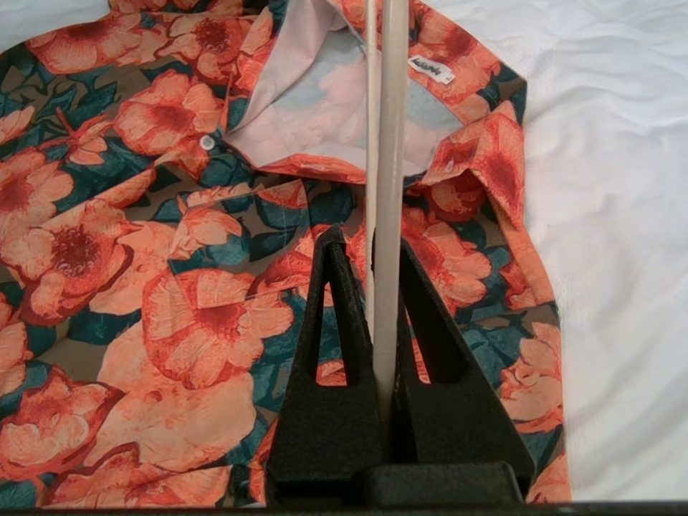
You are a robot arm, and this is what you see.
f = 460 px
### Pixel (250, 329) is less than 200 mm from camera, true? Yes or no?
no

### Checking: how far is pixel (245, 150) from my camera right now (mm)? Roughly is fine. Just the number.
380

### Give the depth of pixel (504, 314) relative to the camera. Use mm. Roughly is fine. Just the number.
285

### What's the depth of pixel (155, 258) in this frame (mm)? Roughly is fine. Just the number.
330

### distance pixel (155, 258) and pixel (504, 314)
Use mm. Roughly is fine. Just the number.
243

### Is pixel (59, 155) set back farther from the camera than pixel (127, 311)? Yes or no?
yes

